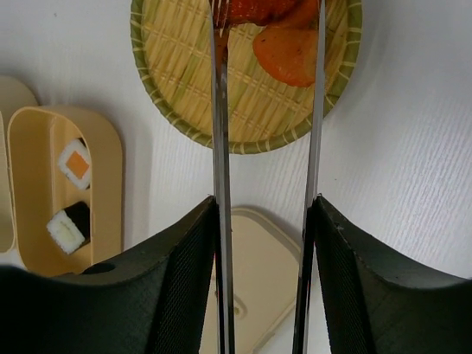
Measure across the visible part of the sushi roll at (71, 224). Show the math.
Real size: about 3.9 cm
Edges: (62, 210), (84, 243)
Size in the image = sqrt((84 - 62)^2 + (243 - 210)^2) = 40 px
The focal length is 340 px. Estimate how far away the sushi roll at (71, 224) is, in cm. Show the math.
Distance from the camera = focal length * real size / size in the image = 340 * 3.9 / 40 = 33.1 cm
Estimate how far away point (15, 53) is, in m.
0.34
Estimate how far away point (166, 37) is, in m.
0.27
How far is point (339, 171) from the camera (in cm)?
25.9
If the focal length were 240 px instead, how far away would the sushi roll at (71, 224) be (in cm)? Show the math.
Distance from the camera = focal length * real size / size in the image = 240 * 3.9 / 40 = 23.4 cm
